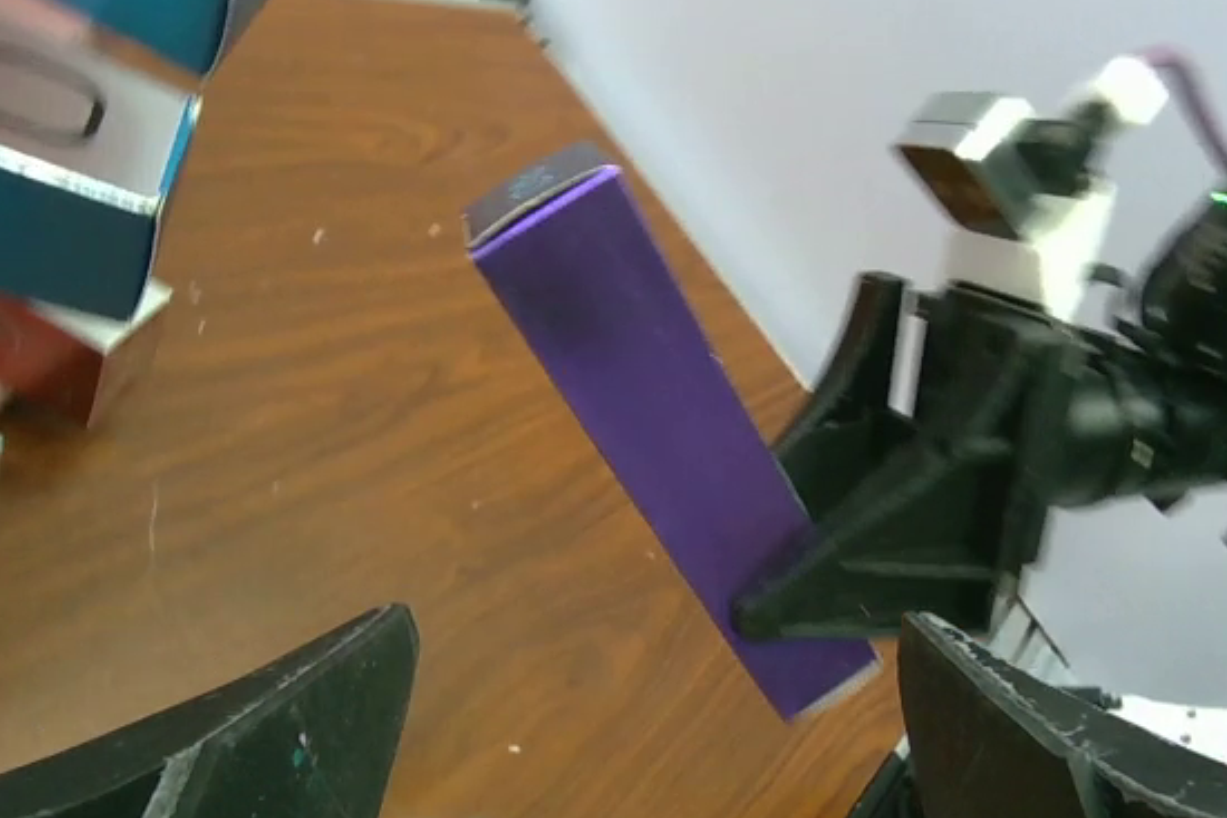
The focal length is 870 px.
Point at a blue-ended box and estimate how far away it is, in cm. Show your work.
Pixel: (79, 137)
Opposite edges: (16, 293), (90, 50)
Size in the image = √((90 - 16)² + (293 - 50)²) = 254 px
True size ≈ 6.0 cm
Depth = focal length · true size / size in the image = 870 · 6.0 / 254 = 20.6 cm
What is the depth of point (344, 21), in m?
0.65
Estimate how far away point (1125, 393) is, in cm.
29.3
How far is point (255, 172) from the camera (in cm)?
52.2
